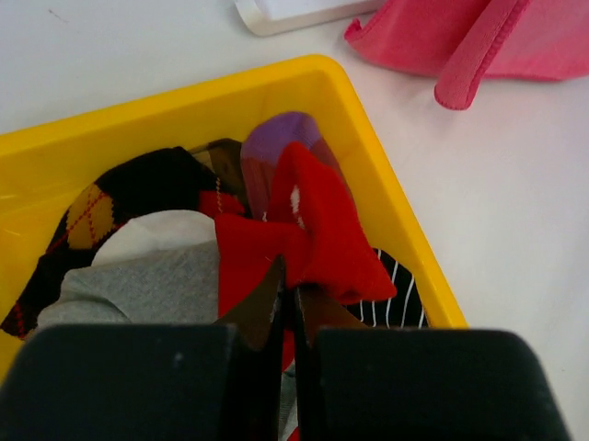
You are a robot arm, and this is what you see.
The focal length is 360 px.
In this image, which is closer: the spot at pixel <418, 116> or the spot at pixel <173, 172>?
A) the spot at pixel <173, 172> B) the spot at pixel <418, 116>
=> A
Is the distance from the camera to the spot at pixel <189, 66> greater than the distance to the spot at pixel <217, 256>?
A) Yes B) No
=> A
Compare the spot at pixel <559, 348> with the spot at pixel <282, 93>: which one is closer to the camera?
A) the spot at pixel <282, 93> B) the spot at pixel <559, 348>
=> A
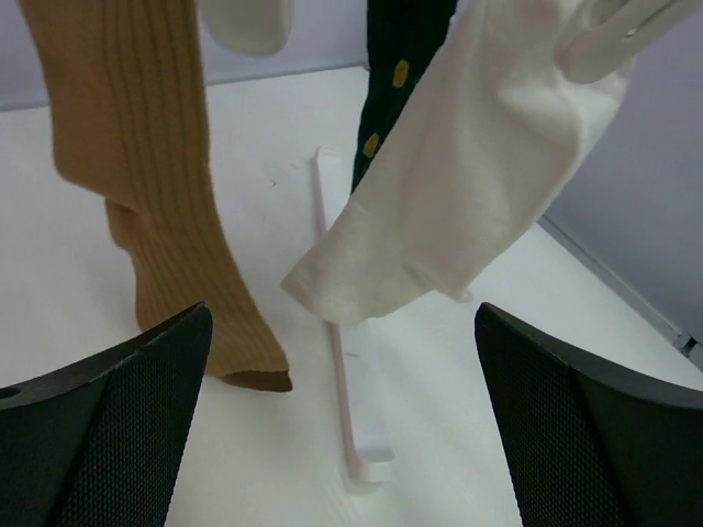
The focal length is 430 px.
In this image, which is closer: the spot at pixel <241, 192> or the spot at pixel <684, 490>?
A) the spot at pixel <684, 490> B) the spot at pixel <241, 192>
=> A
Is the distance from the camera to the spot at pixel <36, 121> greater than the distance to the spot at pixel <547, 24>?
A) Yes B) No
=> A
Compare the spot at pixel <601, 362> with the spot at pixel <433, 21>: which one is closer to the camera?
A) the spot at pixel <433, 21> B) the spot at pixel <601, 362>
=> B
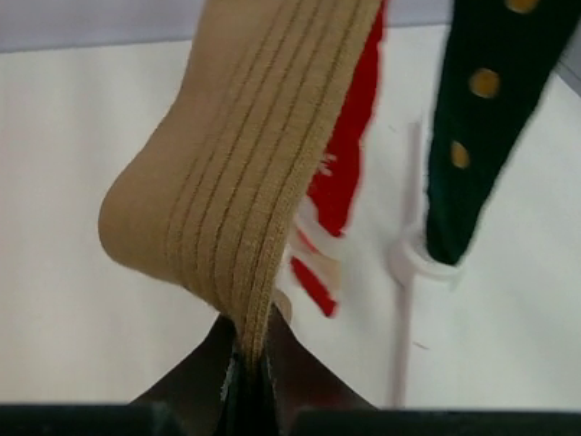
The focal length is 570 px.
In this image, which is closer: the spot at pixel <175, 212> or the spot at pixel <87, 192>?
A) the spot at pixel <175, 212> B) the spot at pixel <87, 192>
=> A
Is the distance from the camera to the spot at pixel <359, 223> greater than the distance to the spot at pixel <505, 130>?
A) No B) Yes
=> B
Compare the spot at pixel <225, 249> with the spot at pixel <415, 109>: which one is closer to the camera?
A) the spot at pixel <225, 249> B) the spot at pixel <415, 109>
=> A
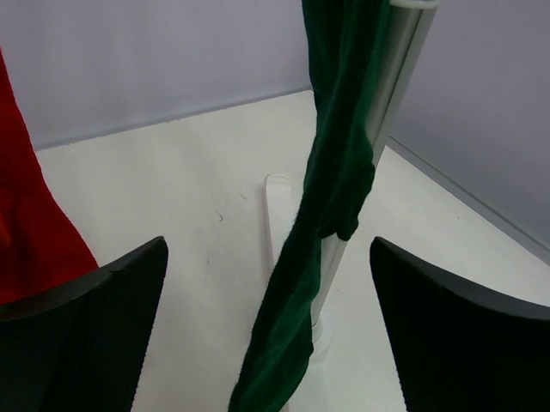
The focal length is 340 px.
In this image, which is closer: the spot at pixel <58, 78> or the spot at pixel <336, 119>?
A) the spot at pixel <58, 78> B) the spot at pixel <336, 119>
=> B
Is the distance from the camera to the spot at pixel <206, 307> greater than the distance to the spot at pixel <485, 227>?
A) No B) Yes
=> A
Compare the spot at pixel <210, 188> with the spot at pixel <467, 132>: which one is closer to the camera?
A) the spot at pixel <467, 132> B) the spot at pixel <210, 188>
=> B
